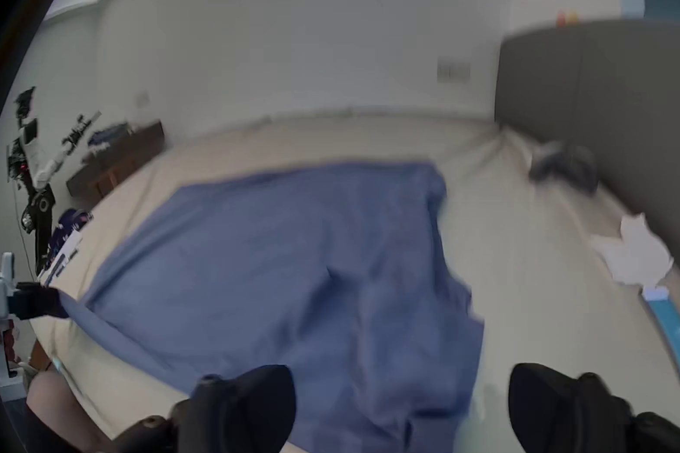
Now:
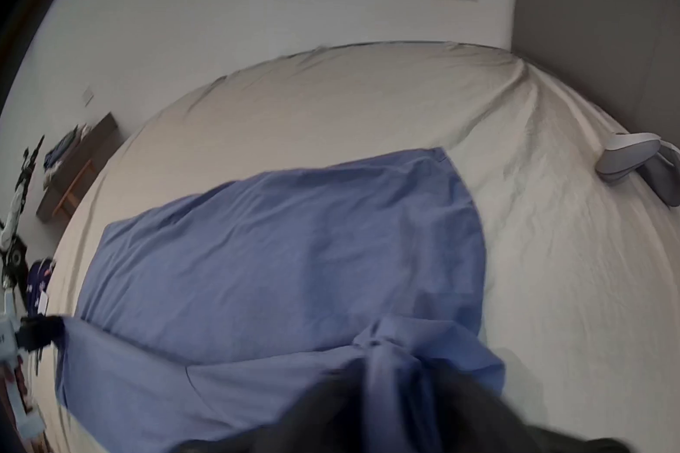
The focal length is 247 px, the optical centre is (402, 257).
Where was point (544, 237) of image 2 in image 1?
[479, 191]
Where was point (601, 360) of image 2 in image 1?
[512, 231]
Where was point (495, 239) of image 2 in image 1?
[451, 190]
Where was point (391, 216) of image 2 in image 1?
[399, 180]
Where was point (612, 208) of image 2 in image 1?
[532, 185]
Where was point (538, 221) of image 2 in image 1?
[476, 186]
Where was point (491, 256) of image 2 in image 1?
[448, 194]
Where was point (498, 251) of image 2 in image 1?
[452, 193]
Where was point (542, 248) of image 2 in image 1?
[477, 194]
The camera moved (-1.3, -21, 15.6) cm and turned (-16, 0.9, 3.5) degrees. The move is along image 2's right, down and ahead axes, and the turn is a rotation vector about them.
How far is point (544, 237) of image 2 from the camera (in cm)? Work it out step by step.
Same point in image 1: (479, 191)
Lens distortion: too large to triangulate
Depth by eye ≈ 20.0 cm
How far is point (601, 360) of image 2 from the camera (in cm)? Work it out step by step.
Same point in image 1: (512, 231)
Lens distortion: too large to triangulate
Depth by eye ≈ 13.9 cm
